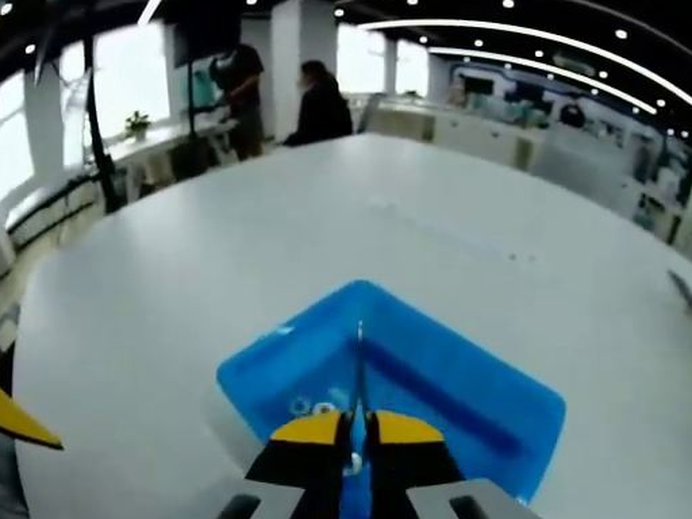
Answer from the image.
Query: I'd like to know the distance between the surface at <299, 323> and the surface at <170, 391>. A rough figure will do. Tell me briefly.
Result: About 5 inches, straight-line.
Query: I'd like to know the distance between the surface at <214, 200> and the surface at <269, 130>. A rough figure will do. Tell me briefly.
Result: About 143 inches, straight-line.
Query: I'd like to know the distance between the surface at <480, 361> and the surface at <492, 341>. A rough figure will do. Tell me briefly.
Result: About 3 inches, straight-line.
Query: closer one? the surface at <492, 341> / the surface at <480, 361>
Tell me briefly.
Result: Closer: the surface at <480, 361>
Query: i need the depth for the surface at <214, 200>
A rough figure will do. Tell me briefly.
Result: 19 inches from the camera.
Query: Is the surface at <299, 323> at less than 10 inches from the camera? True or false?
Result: true
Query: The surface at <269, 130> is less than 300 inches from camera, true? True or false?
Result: true
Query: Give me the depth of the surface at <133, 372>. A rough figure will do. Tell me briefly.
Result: The depth is 7 inches.
